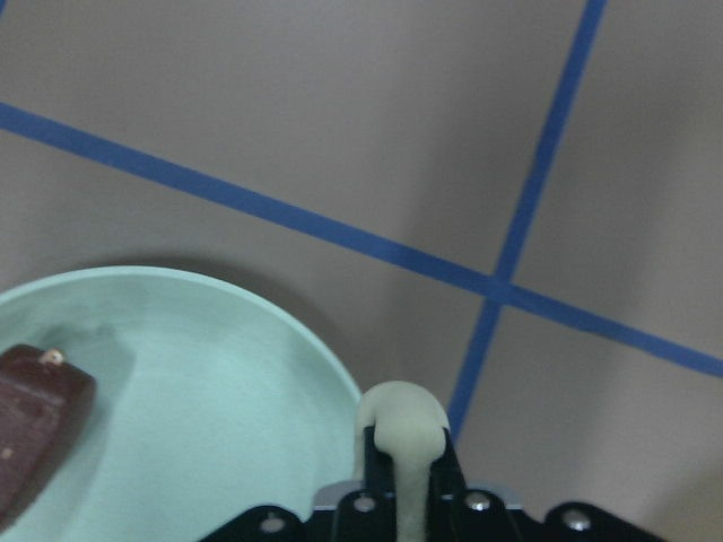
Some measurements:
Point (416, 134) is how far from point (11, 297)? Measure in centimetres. 17.6
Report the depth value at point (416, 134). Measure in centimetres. 24.1
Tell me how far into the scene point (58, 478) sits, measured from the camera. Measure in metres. 0.211
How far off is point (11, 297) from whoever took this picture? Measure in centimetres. 18.9
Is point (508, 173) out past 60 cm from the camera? No.
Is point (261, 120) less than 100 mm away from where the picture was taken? No.
